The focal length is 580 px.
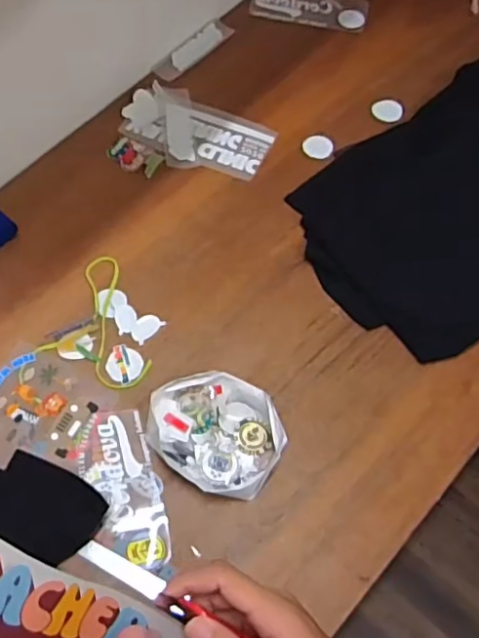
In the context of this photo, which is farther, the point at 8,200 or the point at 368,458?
the point at 8,200

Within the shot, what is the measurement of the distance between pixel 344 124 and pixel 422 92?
0.551 feet

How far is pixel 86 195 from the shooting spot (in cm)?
107.9

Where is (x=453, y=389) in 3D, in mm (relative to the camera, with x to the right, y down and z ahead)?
(324, 114, 952)

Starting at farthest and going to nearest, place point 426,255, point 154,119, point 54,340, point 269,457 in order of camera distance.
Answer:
point 154,119 → point 426,255 → point 54,340 → point 269,457

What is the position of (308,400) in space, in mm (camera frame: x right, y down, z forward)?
(103, 128, 912)

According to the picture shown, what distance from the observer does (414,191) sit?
42.72 inches

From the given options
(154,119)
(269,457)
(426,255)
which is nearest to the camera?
(269,457)

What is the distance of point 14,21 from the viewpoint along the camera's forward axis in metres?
0.977

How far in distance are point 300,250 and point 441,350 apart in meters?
0.280

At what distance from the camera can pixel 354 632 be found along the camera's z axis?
1461mm

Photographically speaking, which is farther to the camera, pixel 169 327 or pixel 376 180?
pixel 376 180

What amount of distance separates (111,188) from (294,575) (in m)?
0.734

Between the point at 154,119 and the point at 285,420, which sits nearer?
the point at 285,420

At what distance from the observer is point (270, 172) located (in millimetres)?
1140

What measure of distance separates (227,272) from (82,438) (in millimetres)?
369

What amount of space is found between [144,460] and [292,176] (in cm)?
60.2

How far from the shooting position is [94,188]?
108.8cm

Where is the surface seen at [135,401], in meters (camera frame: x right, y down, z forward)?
(-0.161, 0.127, 0.878)

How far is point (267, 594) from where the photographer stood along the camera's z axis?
324mm

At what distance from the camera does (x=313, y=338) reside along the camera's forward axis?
3.151 feet

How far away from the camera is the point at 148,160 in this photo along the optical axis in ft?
3.671

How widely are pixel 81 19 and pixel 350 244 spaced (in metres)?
0.619
